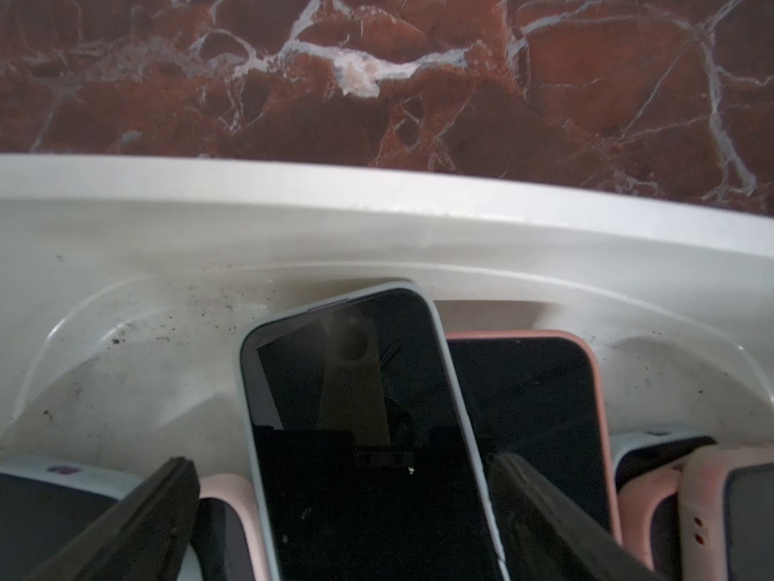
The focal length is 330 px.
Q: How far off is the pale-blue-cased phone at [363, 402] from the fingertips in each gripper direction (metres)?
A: right 0.007 meters; up 0.005 meters; forward 0.021 meters
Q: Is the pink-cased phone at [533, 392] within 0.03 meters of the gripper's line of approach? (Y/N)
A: N
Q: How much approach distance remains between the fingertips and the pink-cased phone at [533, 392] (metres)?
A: 0.026 meters
